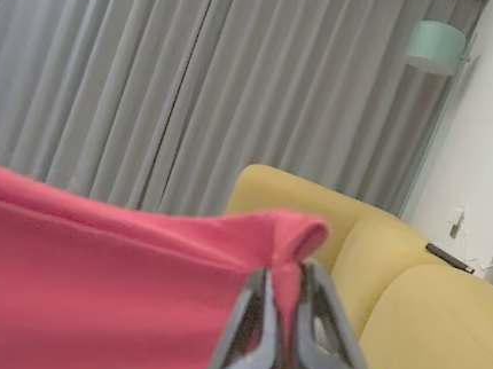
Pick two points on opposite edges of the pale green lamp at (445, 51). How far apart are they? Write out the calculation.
True size ≈ 29.0 cm
Edges: (412, 38), (465, 59)
Size in pixels = √((465 - 412)² + (59 - 38)²) = 57 px
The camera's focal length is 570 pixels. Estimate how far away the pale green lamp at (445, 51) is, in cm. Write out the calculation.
Distance from the camera = focal length × true size / size in pixels = 570 × 29.0 / 57 = 290.0 cm
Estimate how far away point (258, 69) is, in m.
3.440
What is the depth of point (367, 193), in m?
3.490
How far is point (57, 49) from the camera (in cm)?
351.0
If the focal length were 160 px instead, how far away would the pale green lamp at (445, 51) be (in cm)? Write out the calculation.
Distance from the camera = focal length × true size / size in pixels = 160 × 29.0 / 57 = 81.4 cm
